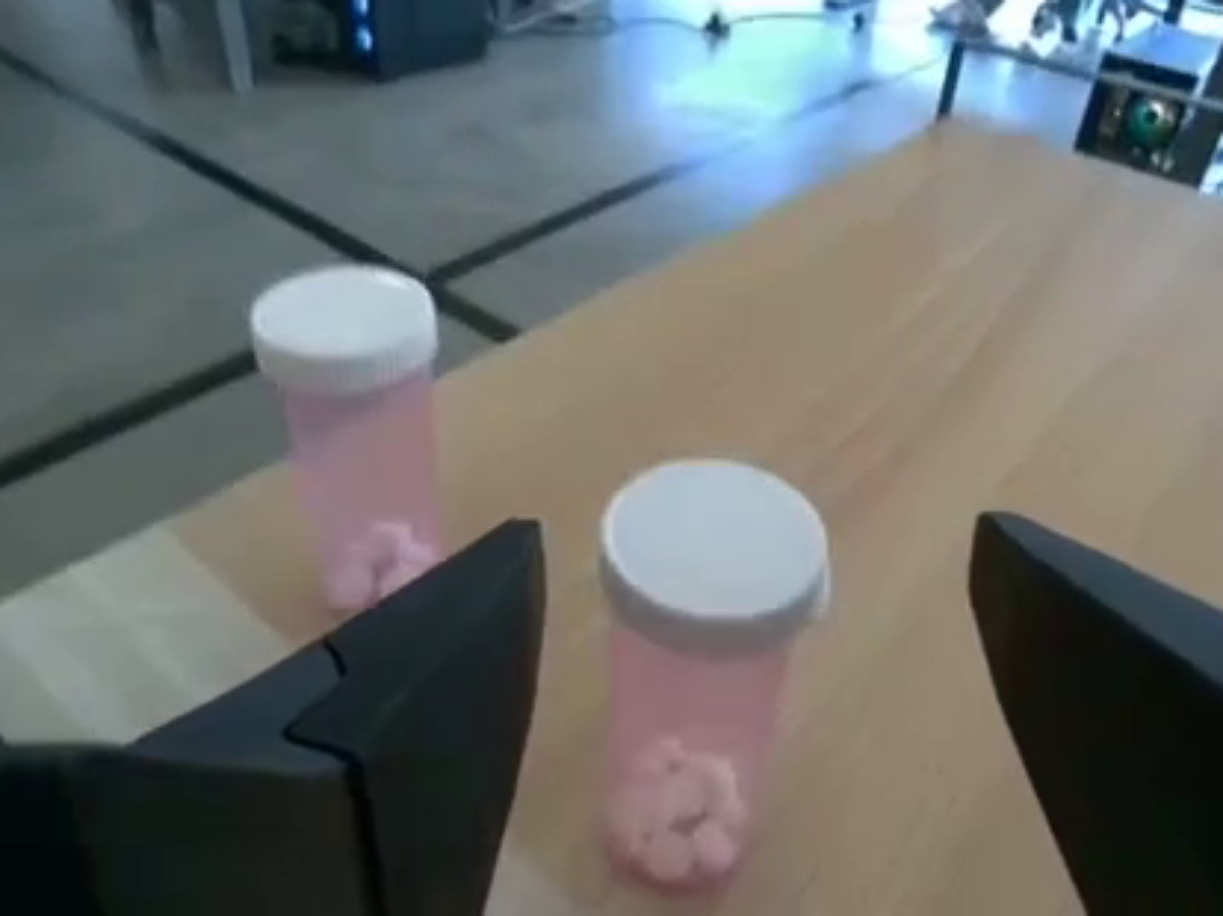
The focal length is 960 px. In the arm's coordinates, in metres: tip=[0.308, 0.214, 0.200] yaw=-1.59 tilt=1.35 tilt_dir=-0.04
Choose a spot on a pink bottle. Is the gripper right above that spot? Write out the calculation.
Pink bottle: at (710, 666)
Spot straight below the gripper: (756, 562)
Error right in the picture: about -0.005 m
Error up in the picture: about -0.007 m
Picture right, in the arm's axes = (cos(yaw), sin(yaw)) = (cos(-1.59), sin(-1.59)) = (-0.019, -1.000)
Picture up, in the arm's axes = (-sin(yaw), cos(yaw)) = (1.000, -0.019)
Move = error right * picture right + error up * picture up = -0.005 * (-0.019, -1.000) + (-0.007) * (1.000, -0.019) = (-0.007, 0.005) m
Target = tip + move = (0.308, 0.214) + (-0.007, 0.005) = (0.301, 0.219) m
Length of the move = sqrt((-0.007)^2 + 0.005^2) = 0.009 m
Lined up (within 0.02 m)? 0.009 < 0.02, so yes
